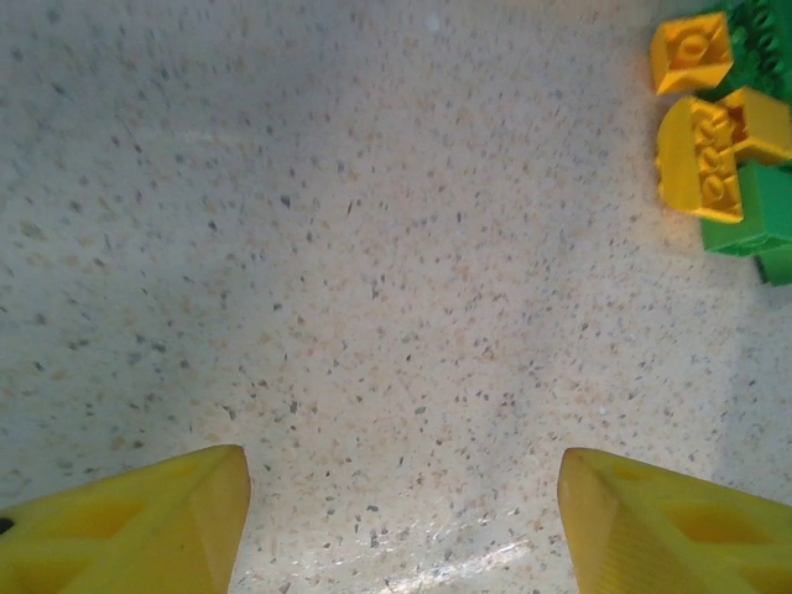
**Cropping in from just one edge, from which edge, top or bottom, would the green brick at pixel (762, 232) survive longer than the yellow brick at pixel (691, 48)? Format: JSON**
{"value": "top"}

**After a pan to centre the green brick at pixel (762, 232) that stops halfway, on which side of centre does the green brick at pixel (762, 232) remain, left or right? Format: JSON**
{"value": "right"}

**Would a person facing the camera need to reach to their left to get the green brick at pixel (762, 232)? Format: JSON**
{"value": "yes"}

